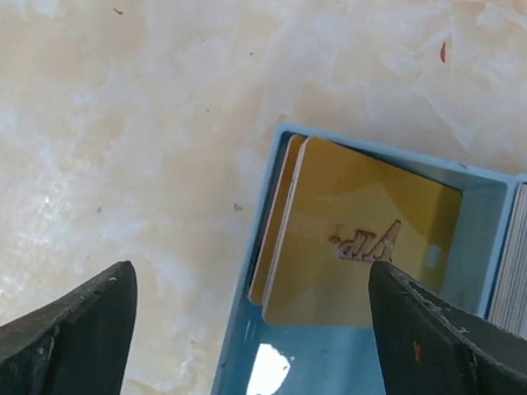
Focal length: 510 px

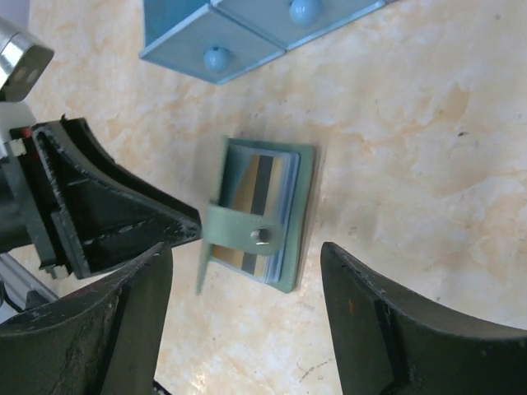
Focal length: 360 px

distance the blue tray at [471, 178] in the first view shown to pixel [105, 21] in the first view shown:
17 centimetres.
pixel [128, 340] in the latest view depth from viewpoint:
9 centimetres.
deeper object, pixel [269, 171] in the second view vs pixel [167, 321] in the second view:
Pixel [167, 321] in the second view.
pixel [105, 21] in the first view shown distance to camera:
23 centimetres.
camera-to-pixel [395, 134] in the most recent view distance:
21 centimetres.
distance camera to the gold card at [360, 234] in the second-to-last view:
16 centimetres.
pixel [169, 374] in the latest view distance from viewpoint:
33 centimetres.
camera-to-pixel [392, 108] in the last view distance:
22 centimetres.
